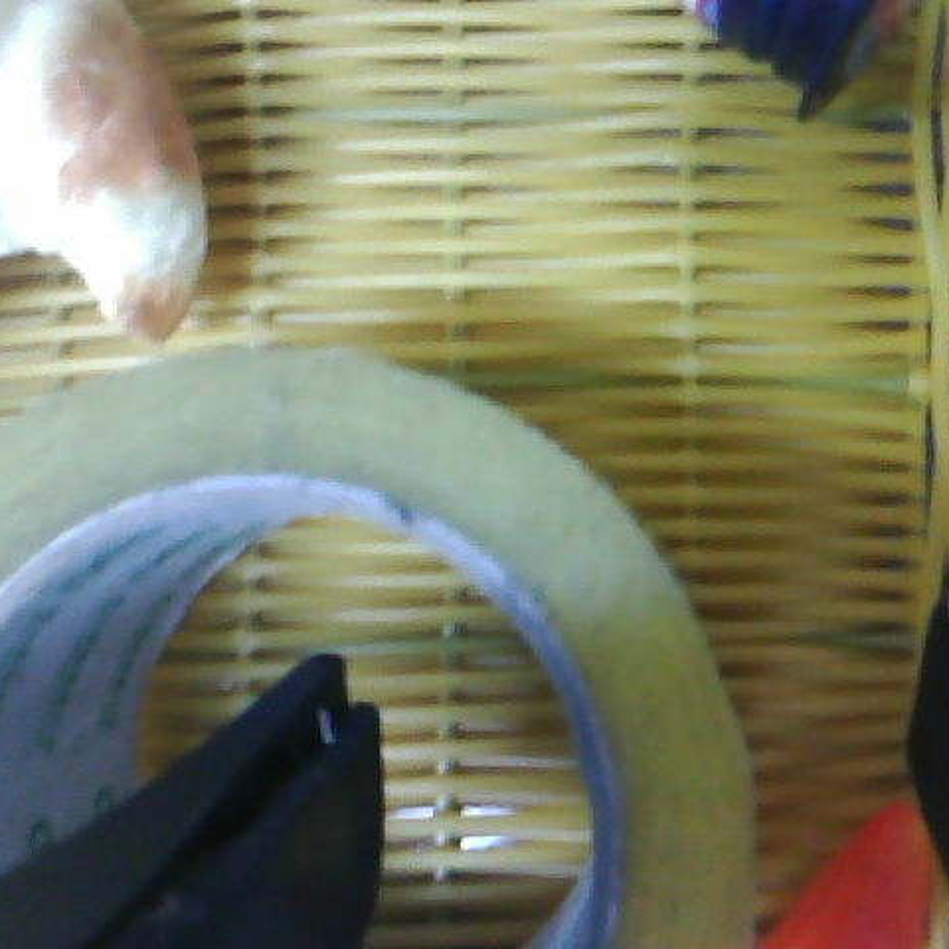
L/R offset to the tape from the tips?
(1) 5.8 cm left
(2) 5.8 cm right
=> 1
left or right of the jaws: the yellow basket seen at 554,206
(1) left
(2) right
=> 1
In this wrist-cam shot, should you move up or down to point straight at the yellow basket seen at 554,206?
(1) down
(2) up
=> 2
Quick one: in the hand's frame, is the tape up or down from the tool line, and how far?
(1) 2.8 cm down
(2) 2.8 cm up
=> 2
